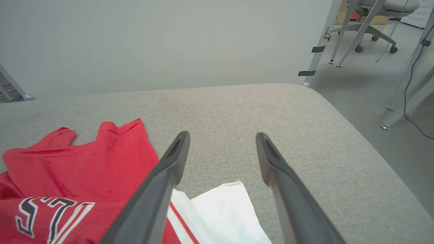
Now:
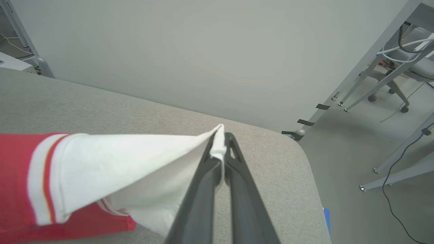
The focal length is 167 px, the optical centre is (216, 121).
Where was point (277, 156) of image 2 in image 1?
[292, 96]
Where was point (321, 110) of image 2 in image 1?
[317, 53]
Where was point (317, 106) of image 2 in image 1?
[313, 50]
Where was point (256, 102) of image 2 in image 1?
[251, 67]
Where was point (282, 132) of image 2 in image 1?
hidden
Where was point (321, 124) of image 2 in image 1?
[321, 83]
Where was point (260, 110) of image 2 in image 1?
[258, 75]
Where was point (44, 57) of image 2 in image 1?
[31, 93]
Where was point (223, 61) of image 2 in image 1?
[206, 33]
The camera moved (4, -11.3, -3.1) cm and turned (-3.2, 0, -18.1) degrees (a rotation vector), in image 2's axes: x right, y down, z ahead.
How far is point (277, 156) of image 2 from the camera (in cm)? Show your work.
In image 1: (292, 96)
Lens distortion: small
Corrected for the turn = (292, 96) rotated by (3.2, 0, 18.1) degrees = (298, 112)
Shift in y = 112 - 156 = -44 px
Pixels from centre = 112 - 121 = -9 px
Depth = (focal length * move down - pixels from centre * move ahead) / shift = (167 * (-11.3) - (-9) * (-3.1)) / (-44) = (-1887.1 - 27.9) / (-44) = -1915 / (-44) = 43.5 cm
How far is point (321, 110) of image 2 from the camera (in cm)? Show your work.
In image 1: (317, 53)
Lens distortion: small
Corrected for the turn = (317, 53) rotated by (3.2, 0, 18.1) degrees = (337, 78)
Shift in y = 78 - 110 = -32 px
Pixels from centre = 78 - 121 = -43 px
Depth = (focal length * move down - pixels from centre * move ahead) / shift = (167 * (-11.3) - (-43) * (-3.1)) / (-32) = (-1887.1 - 133.3) / (-32) = -2020.4 / (-32) = 63.1 cm
